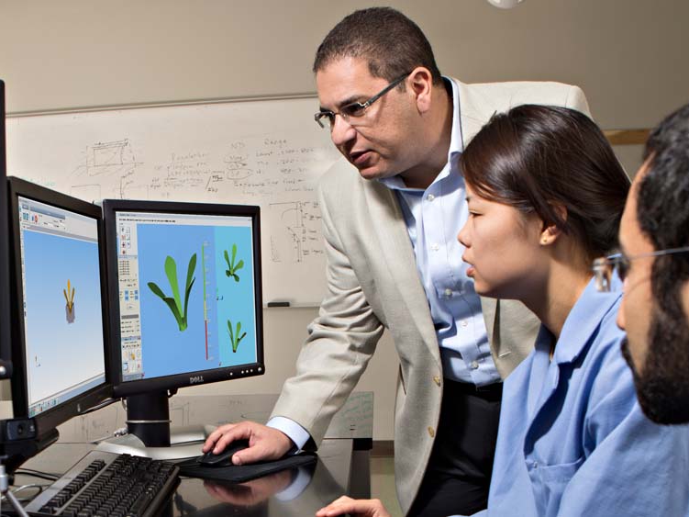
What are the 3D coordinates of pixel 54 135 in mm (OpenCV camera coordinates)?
(-1623, -688, 4094)

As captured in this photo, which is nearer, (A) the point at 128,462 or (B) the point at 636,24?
(A) the point at 128,462

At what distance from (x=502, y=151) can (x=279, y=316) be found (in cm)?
291

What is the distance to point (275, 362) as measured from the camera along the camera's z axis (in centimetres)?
396

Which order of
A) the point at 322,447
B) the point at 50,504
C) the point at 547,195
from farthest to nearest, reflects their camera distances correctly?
the point at 322,447 → the point at 547,195 → the point at 50,504

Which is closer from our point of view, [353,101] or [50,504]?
[50,504]

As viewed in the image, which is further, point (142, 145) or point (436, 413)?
point (142, 145)

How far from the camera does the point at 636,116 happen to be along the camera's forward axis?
12.1 feet

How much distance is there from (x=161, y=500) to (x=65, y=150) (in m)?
3.46

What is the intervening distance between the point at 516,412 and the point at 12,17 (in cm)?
400

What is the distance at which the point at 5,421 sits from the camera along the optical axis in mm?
824

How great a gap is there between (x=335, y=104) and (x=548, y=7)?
2650 millimetres

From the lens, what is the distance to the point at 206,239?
152cm

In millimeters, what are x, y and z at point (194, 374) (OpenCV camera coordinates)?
(-301, 231, 1466)

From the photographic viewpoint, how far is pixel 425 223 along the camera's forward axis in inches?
59.6

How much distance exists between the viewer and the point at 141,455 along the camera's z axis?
51.4 inches

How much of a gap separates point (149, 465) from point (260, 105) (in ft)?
9.87

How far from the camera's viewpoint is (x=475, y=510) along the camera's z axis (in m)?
1.49

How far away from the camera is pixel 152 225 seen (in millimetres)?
1420

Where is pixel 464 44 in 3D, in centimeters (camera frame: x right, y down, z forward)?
(62, -110, 377)

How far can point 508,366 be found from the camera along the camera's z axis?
4.73 feet

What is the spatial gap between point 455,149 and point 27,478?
984 mm

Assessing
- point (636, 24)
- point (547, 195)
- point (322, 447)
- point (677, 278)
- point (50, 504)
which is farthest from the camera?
point (636, 24)
